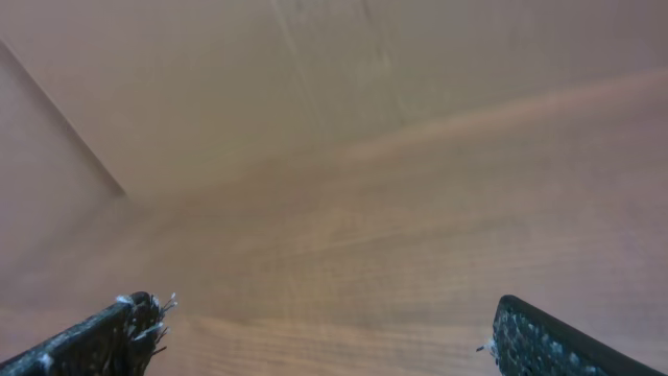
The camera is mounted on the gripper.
Camera distance of pixel (x=635, y=92)? (Unit: centimeters) Format: JSON
=> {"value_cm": 39.3}
does pixel (x=630, y=339) sit further than 46 centimeters away from the lens
Format: JSON
=> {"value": false}
For this photo, is pixel (x=651, y=266) or pixel (x=402, y=55) closer to the camera? Format: JSON
=> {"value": "pixel (x=651, y=266)"}
How far would I have to move to get from pixel (x=651, y=266) to pixel (x=402, y=55) in a straight line? (Unit: centimeters) Format: JSON
=> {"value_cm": 39.1}
